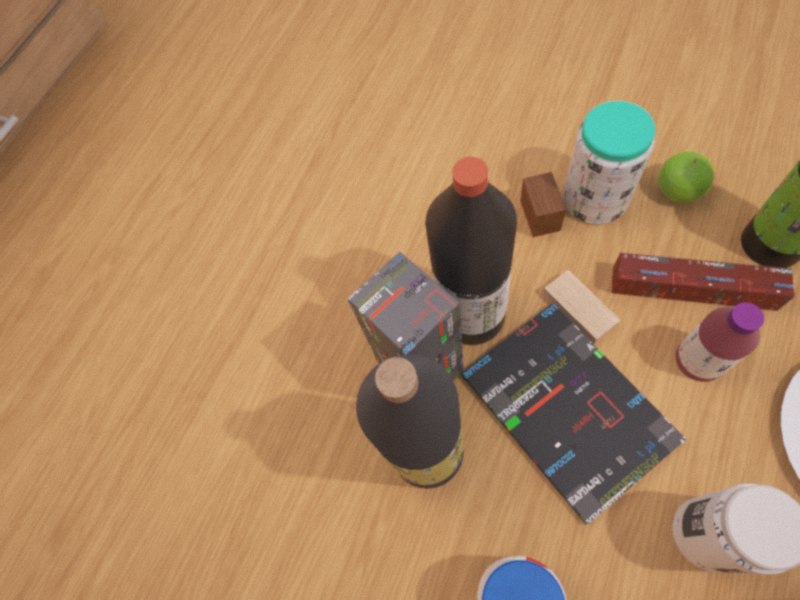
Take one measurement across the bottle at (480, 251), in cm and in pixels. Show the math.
Real size ≈ 8.0 cm
Edges: (429, 251), (513, 251)
Size in pixels = 513 − 429 = 84 px
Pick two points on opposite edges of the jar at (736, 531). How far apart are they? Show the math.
Real size ≈ 7.9 cm
Edges: (736, 486), (736, 572)
Size in pixels = 572 − 486 = 86 px
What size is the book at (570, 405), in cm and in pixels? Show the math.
Real size ≈ 21.9 cm
Edges: (510, 335), (635, 481)
Size in pixels = √((635 − 510)² + (481 − 335)²) = 192 px
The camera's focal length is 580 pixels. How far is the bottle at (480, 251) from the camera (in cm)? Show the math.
Distance = focal length × real size / size in pixels = 580 × 8.0 / 84 = 55.2 cm
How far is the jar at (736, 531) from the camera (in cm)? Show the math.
Distance = focal length × real size / size in pixels = 580 × 7.9 / 86 = 53.3 cm
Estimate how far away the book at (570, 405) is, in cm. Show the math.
Distance = focal length × real size / size in pixels = 580 × 21.9 / 192 = 66.2 cm
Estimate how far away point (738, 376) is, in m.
0.697
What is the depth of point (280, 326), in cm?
79.5
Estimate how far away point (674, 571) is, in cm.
62.3
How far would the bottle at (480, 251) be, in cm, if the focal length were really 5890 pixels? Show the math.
Distance = focal length × real size / size in pixels = 5890 × 8.0 / 84 = 561.0 cm
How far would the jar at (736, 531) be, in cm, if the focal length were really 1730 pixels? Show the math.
Distance = focal length × real size / size in pixels = 1730 × 7.9 / 86 = 158.9 cm
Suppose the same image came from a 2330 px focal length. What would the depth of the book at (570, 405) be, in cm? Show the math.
Distance = focal length × real size / size in pixels = 2330 × 21.9 / 192 = 265.8 cm
